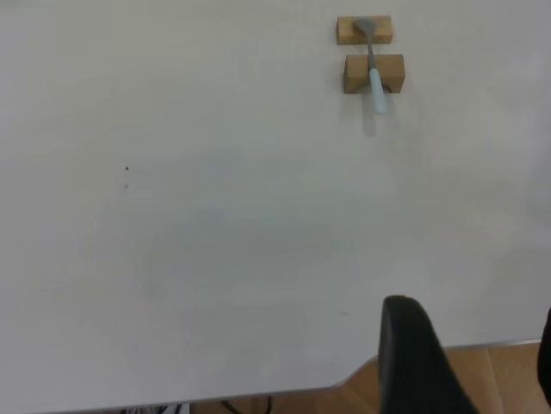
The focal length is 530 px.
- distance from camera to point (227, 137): 0.565 m
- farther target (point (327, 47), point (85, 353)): point (327, 47)
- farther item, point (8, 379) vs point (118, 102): point (118, 102)
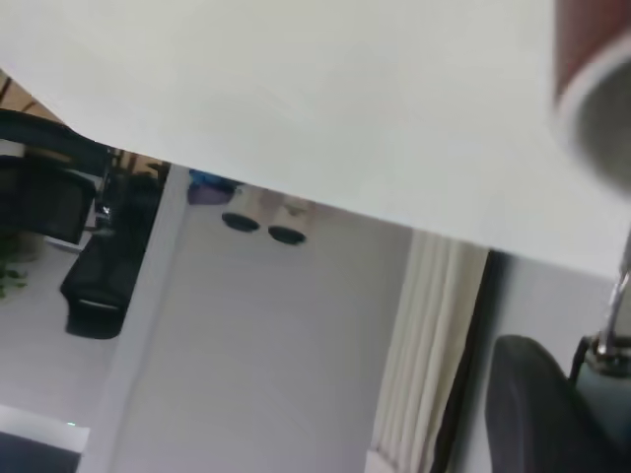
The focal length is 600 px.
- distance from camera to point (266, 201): 1.477 m
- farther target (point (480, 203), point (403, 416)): point (403, 416)
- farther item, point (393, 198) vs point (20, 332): point (20, 332)
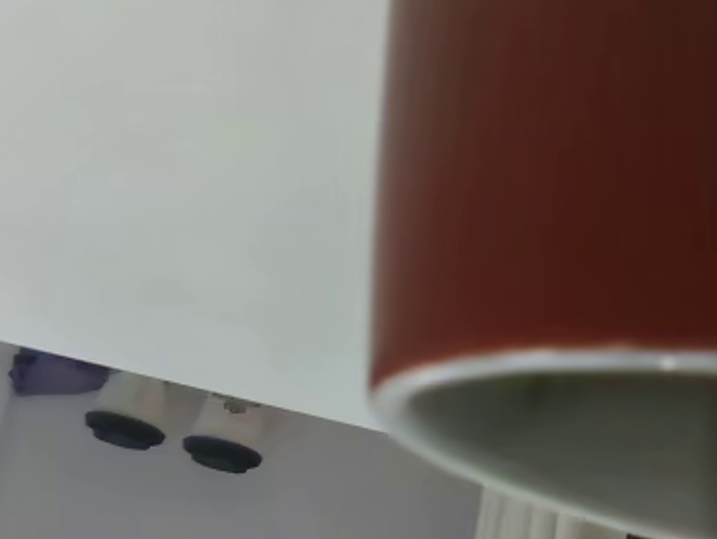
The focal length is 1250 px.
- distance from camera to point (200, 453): 1.491 m
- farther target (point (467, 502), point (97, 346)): point (467, 502)
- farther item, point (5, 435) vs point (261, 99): point (5, 435)
